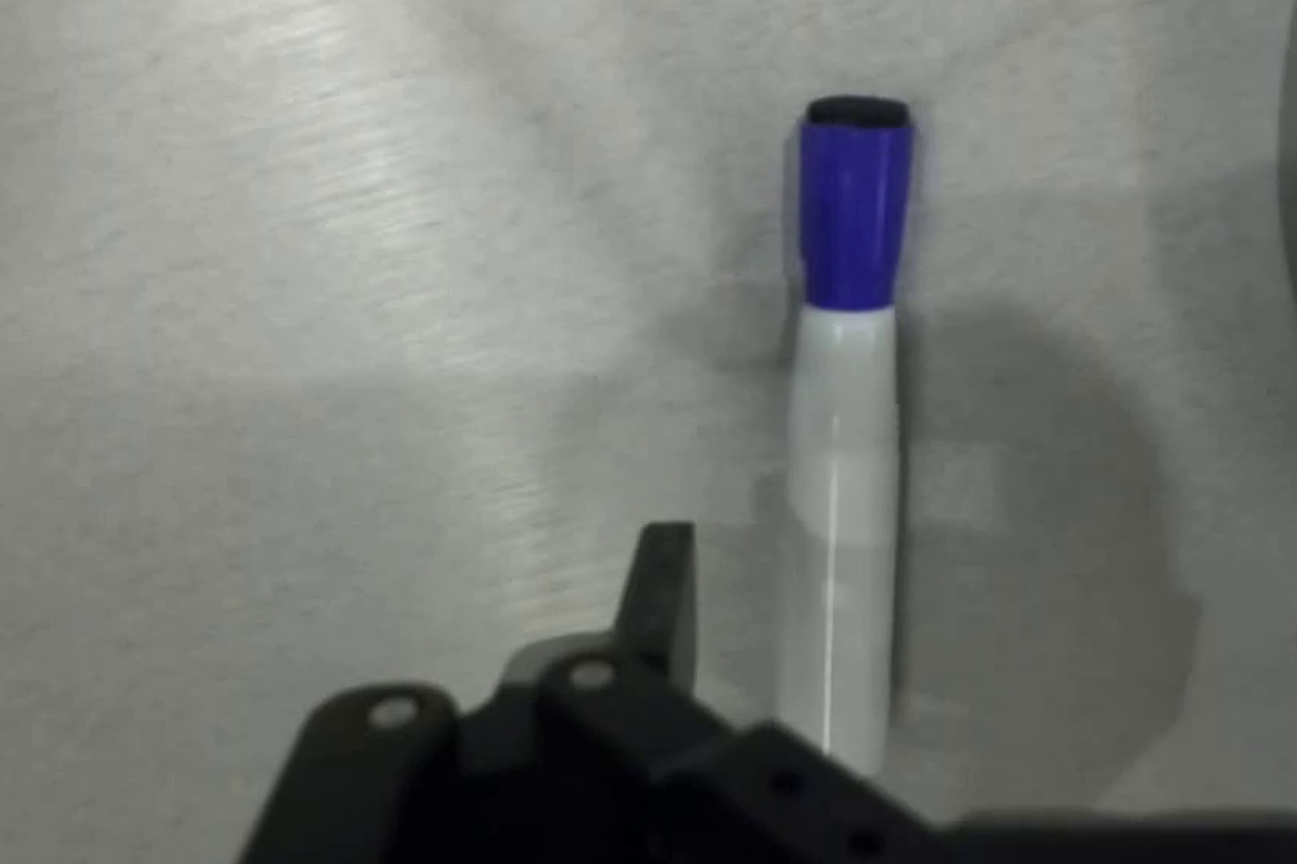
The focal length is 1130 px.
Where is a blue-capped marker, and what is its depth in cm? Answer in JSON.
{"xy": [857, 136], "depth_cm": 17.2}
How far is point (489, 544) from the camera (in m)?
0.218
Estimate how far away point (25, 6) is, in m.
0.177
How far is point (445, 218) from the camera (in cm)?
19.3
